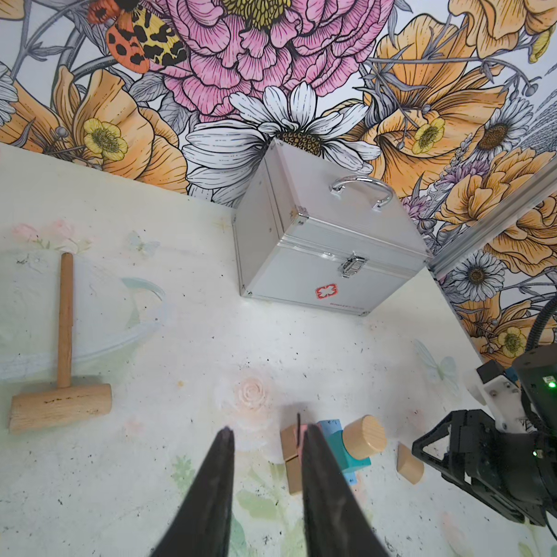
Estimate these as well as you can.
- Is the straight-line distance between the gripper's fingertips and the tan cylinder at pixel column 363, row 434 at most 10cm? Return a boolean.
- false
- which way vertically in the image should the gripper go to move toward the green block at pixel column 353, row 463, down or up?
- down
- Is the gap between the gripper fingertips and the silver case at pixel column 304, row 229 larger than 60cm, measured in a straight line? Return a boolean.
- false
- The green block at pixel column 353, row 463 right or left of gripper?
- right
